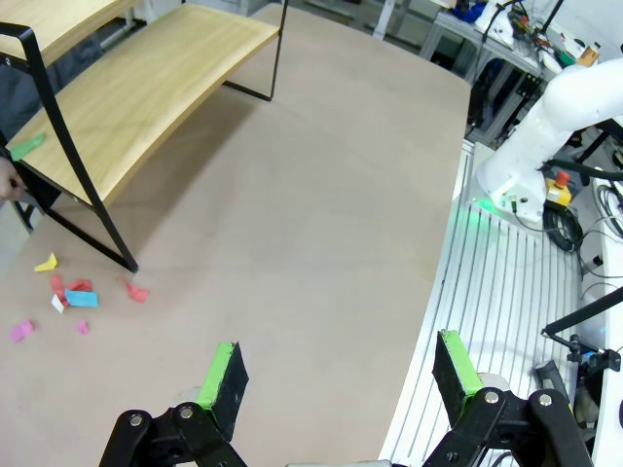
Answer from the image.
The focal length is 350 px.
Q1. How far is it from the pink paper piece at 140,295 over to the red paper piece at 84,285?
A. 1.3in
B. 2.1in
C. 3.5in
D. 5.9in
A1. C

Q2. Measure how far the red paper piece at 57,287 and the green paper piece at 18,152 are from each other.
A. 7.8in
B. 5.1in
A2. A

